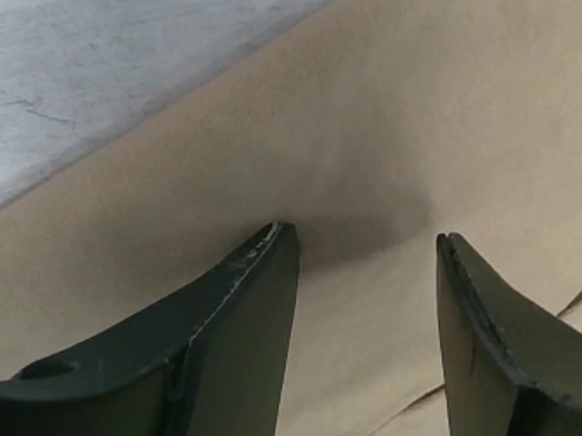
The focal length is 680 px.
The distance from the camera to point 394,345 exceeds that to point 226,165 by 0.04 m.
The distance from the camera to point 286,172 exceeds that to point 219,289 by 0.04 m.
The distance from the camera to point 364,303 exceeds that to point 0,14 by 0.06 m.
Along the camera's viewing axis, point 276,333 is 0.13 m out.
